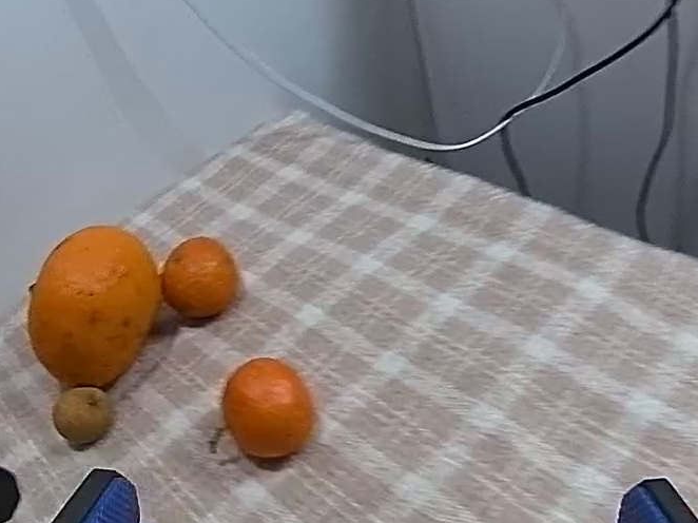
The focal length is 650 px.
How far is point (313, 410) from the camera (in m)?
0.241
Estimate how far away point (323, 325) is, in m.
0.290
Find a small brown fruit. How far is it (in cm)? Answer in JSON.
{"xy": [84, 411], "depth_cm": 25.9}
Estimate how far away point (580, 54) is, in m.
0.420
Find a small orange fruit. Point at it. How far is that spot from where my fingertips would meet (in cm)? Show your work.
Where the fingertips would meet: at (379, 483), depth ≈ 12.9 cm
Small orange fruit: at (266, 396), depth ≈ 23.0 cm
Ahead = object depth − fingertip depth = 23.0 − 12.9 = 10.1 cm
Right of the fingertips ≈ -4.0 cm
Down from the fingertips ≈ -0.3 cm
Total distance = √(ahead² + right² + down²) = √(10.1² + (-4.0)² + (-0.3)²) = 10.9 cm
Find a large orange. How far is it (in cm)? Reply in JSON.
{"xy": [96, 288], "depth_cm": 25.5}
